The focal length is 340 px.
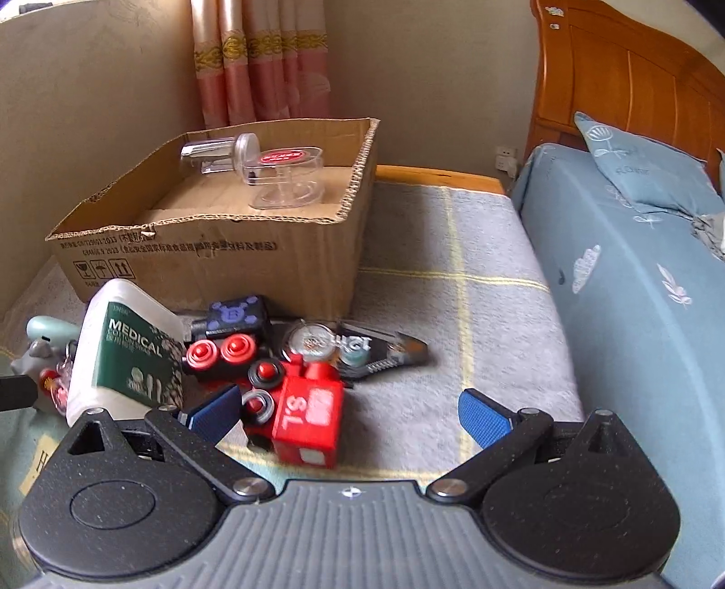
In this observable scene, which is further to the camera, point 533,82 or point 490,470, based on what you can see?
point 533,82

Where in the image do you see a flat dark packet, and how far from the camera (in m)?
(385, 351), 0.194 m

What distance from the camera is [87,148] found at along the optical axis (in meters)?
0.345

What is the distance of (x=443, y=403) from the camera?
17.9cm

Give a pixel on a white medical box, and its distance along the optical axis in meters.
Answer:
[125, 354], 0.138 meters

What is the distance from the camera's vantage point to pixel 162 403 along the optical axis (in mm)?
146

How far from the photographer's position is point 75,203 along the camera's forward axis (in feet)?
1.152

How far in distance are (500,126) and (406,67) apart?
0.422 m

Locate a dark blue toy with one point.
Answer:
[236, 315]

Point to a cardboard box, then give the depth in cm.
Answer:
[213, 258], 18.9 cm

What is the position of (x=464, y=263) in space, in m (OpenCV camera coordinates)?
(0.092, -0.039, 0.264)

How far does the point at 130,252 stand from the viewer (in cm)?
19.0

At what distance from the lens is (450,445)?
161 mm

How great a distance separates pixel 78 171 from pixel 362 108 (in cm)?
105.4

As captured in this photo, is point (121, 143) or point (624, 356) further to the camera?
point (624, 356)

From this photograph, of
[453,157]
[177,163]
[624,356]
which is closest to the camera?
[177,163]

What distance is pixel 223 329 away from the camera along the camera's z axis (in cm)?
18.4

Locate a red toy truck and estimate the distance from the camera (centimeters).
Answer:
[304,412], 14.8 centimeters

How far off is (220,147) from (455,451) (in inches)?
14.72

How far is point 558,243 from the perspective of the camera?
2.502 feet

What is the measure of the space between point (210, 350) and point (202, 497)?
133 mm

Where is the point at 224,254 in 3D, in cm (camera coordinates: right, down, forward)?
(-7.5, -3.3, 18.6)
